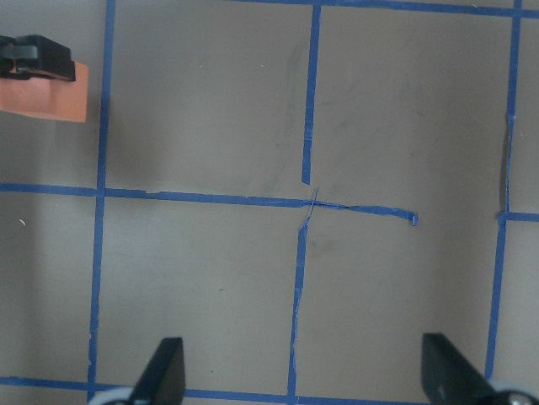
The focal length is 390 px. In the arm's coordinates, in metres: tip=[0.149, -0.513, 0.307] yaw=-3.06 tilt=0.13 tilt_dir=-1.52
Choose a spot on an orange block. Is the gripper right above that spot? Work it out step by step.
Orange block: pixel (36, 97)
Where the gripper would land: (283, 260)
Gap right in the image ≈ -0.226 m
Gap up in the image ≈ 0.165 m
Image right, in the arm's axes = (cos(yaw), sin(yaw)) = (cos(-3.06), sin(-3.06)) = (-0.997, -0.082)
Image up, in the arm's axes = (-sin(yaw), cos(yaw)) = (0.082, -0.997)
Move = gap right · image right + gap up · image up = -0.226 · (-0.997, -0.082) + 0.165 · (0.082, -0.997) = (0.239, -0.146) m
New position = tip + move = (0.149, -0.513) + (0.239, -0.146) = (0.388, -0.659) m
Distance to move = √(0.239² + (-0.146)²) = 0.280 m
Lined up (within 0.02 m)? 0.280 ≥ 0.02, so no
